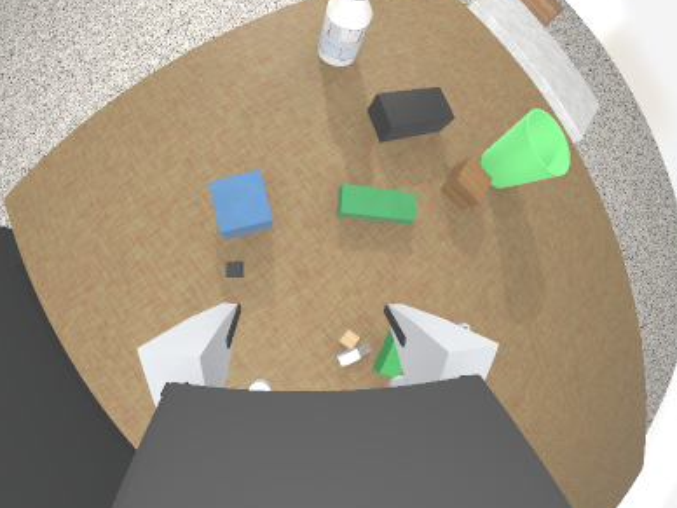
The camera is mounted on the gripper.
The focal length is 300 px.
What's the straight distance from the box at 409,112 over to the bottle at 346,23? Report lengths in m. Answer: About 0.132 m
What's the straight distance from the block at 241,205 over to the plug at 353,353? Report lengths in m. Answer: About 0.202 m
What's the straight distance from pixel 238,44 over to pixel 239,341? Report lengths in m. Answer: About 0.394 m
